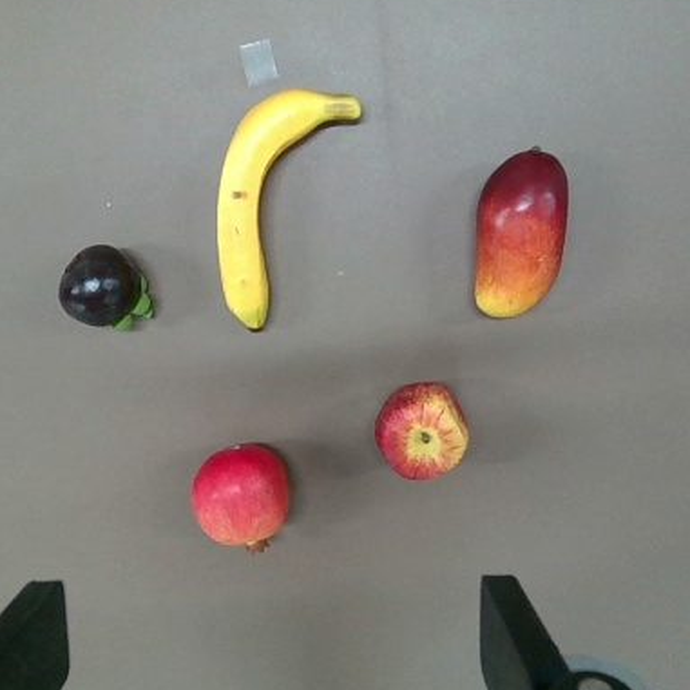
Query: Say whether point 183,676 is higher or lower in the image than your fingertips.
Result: lower
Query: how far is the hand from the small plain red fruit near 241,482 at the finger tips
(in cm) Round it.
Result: 38cm
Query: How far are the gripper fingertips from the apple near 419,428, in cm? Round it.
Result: 36cm
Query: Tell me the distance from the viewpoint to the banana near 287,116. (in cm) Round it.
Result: 51cm
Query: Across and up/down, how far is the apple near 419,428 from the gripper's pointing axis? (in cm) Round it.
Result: 8cm to the right, 4cm down
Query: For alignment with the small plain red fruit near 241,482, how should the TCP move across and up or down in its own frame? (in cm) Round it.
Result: 5cm to the left, 9cm down
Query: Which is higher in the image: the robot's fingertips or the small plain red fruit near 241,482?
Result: the small plain red fruit near 241,482
